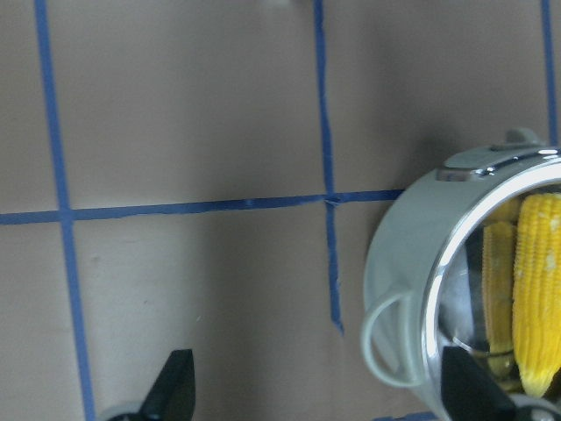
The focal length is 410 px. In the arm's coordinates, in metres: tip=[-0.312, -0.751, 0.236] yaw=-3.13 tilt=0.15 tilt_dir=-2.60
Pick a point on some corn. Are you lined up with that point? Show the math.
Corn: at (536, 309)
Spot straight below the gripper: (265, 263)
Error right in the image: about 0.223 m
Error up in the image: about -0.035 m
Image right, in the arm's axes = (cos(yaw), sin(yaw)) = (cos(-3.13), sin(-3.13)) = (-1.000, -0.012)
Image up, in the arm's axes = (-sin(yaw), cos(yaw)) = (0.012, -1.000)
Move = error right * image right + error up * image up = 0.223 * (-1.000, -0.012) + (-0.035) * (0.012, -1.000) = (-0.223, 0.032) m
New position = tip + move = (-0.312, -0.751) + (-0.223, 0.032) = (-0.535, -0.719) m
Distance to move = sqrt((-0.223)^2 + 0.032^2) = 0.225 m
Lined up (within 0.02 m)? 0.225 >= 0.02, so no
